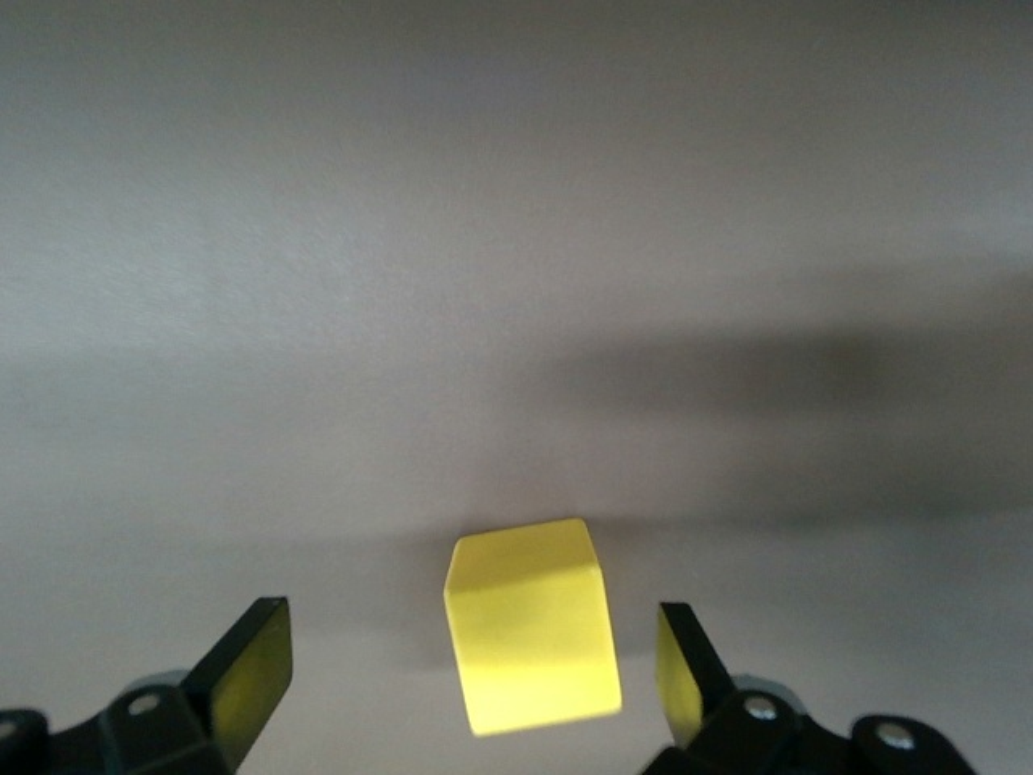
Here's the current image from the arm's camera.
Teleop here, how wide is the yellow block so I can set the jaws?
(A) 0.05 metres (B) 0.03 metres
(A)

